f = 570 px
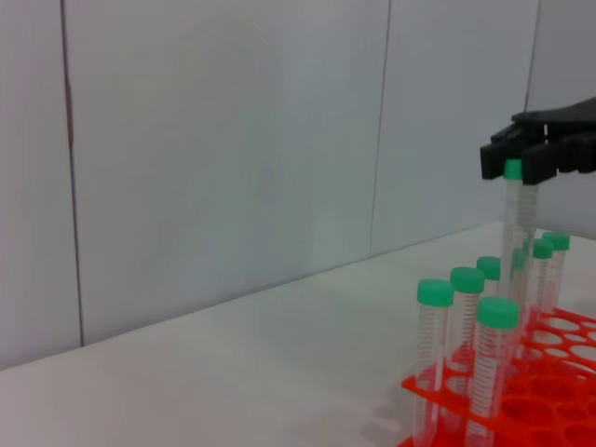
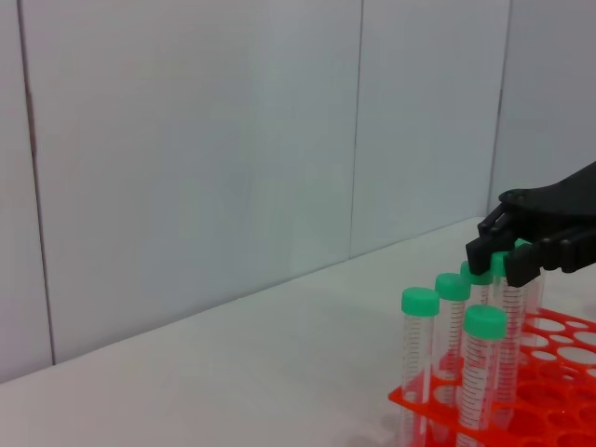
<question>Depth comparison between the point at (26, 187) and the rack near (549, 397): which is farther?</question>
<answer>The point at (26, 187)</answer>
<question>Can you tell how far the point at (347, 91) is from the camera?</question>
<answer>0.680 m</answer>
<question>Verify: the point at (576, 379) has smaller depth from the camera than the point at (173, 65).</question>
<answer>Yes</answer>
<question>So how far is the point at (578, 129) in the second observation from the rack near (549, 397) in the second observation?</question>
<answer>0.667 m</answer>
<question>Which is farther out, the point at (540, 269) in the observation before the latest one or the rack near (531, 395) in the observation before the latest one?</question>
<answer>The point at (540, 269) in the observation before the latest one</answer>
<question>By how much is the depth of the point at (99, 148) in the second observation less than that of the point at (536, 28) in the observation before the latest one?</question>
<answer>0.449 m</answer>
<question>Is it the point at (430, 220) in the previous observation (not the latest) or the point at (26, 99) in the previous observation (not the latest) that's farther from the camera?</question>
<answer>The point at (430, 220) in the previous observation (not the latest)</answer>
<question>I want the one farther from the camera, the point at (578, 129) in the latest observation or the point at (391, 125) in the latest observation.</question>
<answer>The point at (578, 129) in the latest observation</answer>
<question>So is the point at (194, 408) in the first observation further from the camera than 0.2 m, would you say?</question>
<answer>Yes</answer>
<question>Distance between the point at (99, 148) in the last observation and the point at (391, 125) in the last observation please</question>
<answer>0.413 m</answer>
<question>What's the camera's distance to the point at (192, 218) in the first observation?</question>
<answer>0.560 m</answer>
